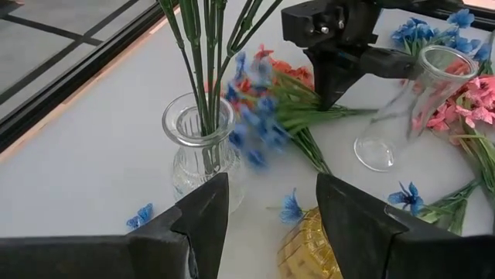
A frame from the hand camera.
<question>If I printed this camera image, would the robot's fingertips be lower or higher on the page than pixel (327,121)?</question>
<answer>In the camera image, the robot's fingertips appear lower than pixel (327,121).</answer>
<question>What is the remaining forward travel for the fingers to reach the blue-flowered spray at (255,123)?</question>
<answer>The blue-flowered spray at (255,123): 227 millimetres.</answer>
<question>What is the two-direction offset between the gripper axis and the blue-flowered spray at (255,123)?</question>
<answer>It's 4 millimetres left and 36 millimetres down.</answer>
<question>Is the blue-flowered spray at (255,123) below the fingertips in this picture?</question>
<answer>No.</answer>
